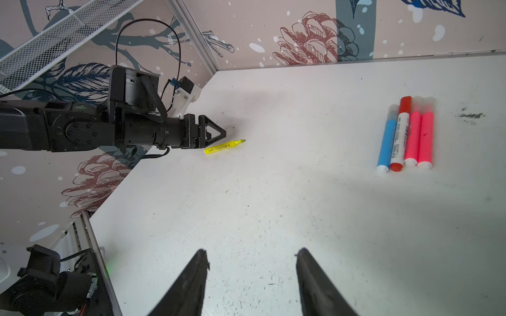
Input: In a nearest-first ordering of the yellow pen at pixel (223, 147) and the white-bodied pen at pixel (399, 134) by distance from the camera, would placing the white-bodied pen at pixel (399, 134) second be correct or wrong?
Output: Wrong.
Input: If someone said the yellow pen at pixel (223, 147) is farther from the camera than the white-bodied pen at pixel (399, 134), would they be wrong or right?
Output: Right.
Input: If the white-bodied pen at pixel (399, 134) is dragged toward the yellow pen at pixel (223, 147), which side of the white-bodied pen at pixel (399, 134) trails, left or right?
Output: Right.
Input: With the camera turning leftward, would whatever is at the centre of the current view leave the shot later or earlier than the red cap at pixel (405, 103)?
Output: Later.
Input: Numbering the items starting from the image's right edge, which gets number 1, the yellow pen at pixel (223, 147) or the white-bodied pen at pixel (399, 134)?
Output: The white-bodied pen.
